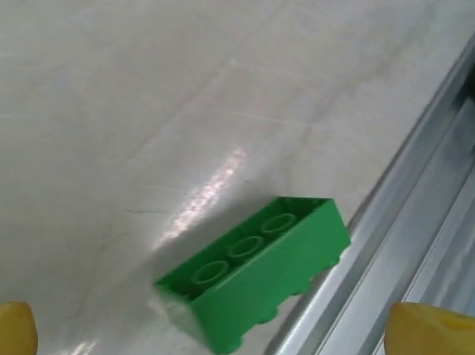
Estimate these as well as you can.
Question: Consider two claims. First: the single green brick at (255, 271) is farther from the lens than the metal rail at (387, 262). Second: the metal rail at (387, 262) is farther from the lens than the single green brick at (255, 271). Which one is correct, the second claim or the first claim?
Answer: the second claim

Question: To move the single green brick at (255, 271) onto the spot of the metal rail at (387, 262) by the shortest path, which way does it go in the image, right or left?
Answer: right

Question: Sweeping a vertical line from the image's left edge toward its right, would it reach the single green brick at (255, 271) before the metal rail at (387, 262)?
Answer: yes

